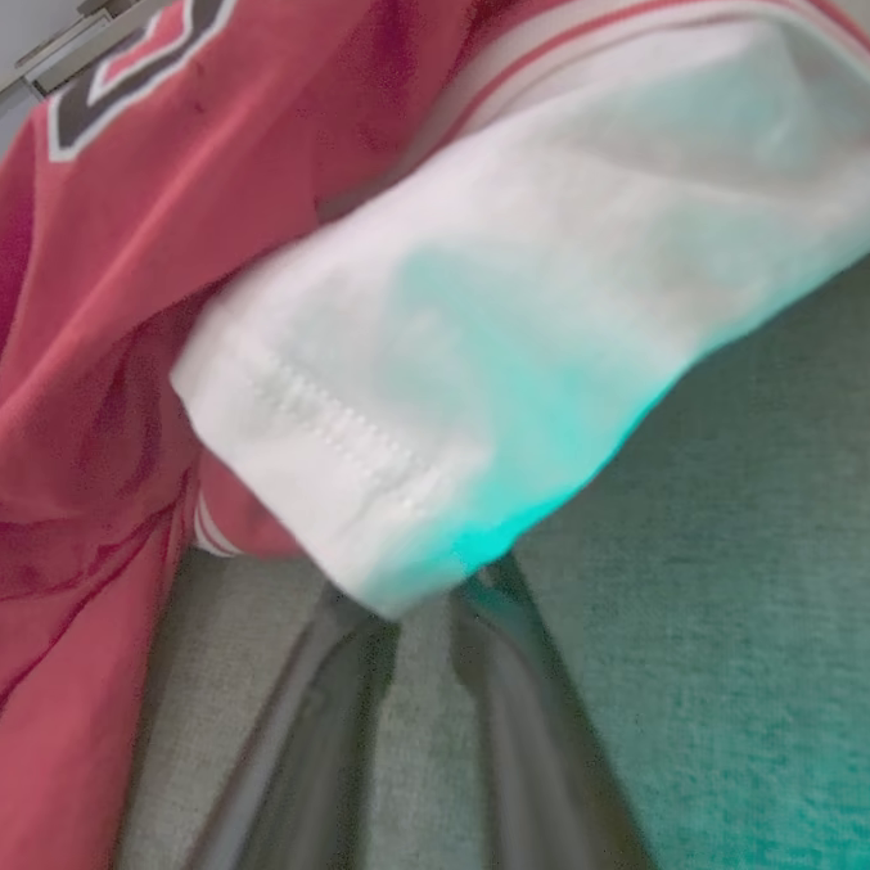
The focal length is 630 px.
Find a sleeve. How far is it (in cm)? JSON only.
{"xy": [575, 267], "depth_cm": 8.0}
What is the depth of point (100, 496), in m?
0.135
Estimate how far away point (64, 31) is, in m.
2.456
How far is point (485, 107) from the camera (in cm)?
10.8
